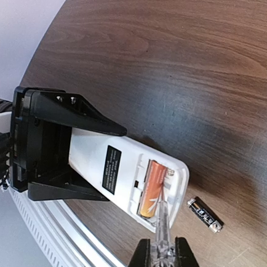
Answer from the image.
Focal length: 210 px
What depth does the camera see the table at (205,63) at? Reply in plain English.
Close to 22.1 centimetres.
For this image, is point (108,199) less than 37 centimetres away from the camera?
Yes
the dark battery at (205,214) or point (55,84) nearer to camera
Reply in plain English.
Should be the dark battery at (205,214).
Estimate the camera's range to point (234,3). Reply in plain English.
It's 21.3 centimetres away.
